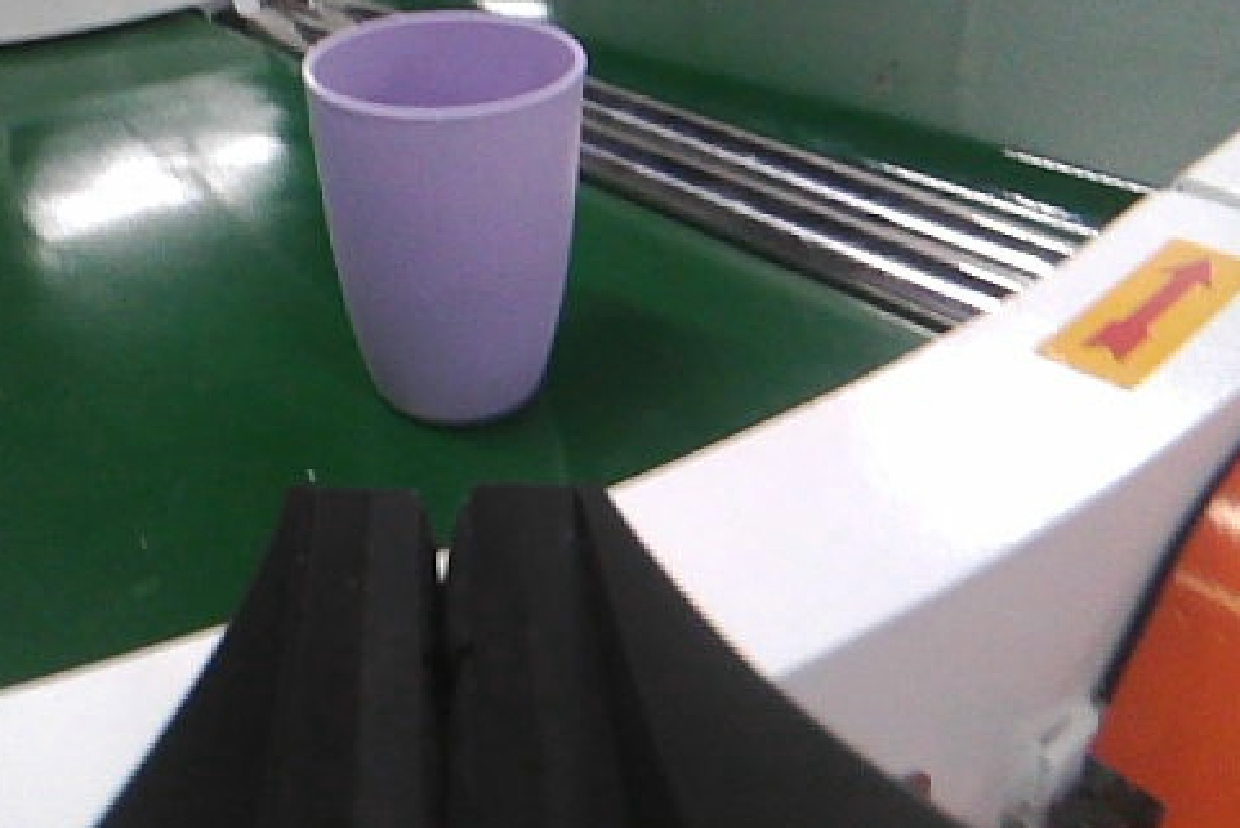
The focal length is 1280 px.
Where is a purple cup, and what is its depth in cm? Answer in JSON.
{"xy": [444, 112], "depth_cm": 31.4}
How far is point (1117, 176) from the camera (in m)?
0.498
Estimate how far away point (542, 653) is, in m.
0.091
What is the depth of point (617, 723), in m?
0.084
